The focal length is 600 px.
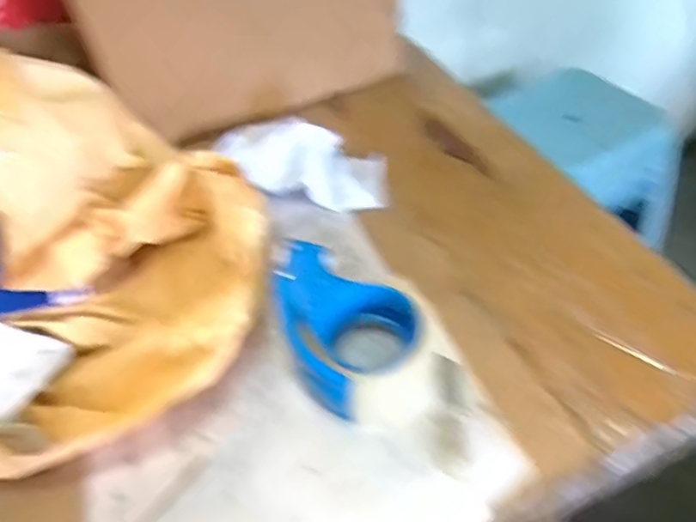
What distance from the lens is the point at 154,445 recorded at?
1.514 feet

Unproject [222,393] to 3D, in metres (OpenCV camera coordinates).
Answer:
(-0.100, 0.106, 0.477)

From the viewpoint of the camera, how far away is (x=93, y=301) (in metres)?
0.53

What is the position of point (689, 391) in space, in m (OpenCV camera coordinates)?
(0.262, 0.101, 0.459)

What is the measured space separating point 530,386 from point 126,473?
1.046ft

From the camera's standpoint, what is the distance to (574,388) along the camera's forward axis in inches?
18.55

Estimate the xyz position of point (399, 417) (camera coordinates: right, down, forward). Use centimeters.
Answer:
(4.0, 12.0, 46.0)

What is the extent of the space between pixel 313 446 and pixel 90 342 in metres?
0.21

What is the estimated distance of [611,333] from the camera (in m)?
0.50

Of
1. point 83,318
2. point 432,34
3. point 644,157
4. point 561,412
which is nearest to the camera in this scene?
point 561,412

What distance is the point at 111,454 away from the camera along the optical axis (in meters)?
0.46

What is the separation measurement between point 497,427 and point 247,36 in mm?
498

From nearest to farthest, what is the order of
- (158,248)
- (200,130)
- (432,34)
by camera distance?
(158,248), (200,130), (432,34)

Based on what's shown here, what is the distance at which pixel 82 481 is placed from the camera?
0.45 meters

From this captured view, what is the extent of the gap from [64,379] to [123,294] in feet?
0.30

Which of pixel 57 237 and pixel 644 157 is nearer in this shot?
pixel 57 237

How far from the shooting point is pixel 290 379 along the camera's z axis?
47.6 centimetres

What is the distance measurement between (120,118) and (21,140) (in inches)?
4.01

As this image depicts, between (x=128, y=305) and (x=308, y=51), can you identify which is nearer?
(x=128, y=305)

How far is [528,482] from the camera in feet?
1.39

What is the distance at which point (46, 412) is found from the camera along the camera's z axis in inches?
18.13

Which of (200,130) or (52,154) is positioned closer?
(52,154)

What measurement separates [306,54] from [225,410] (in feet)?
1.54
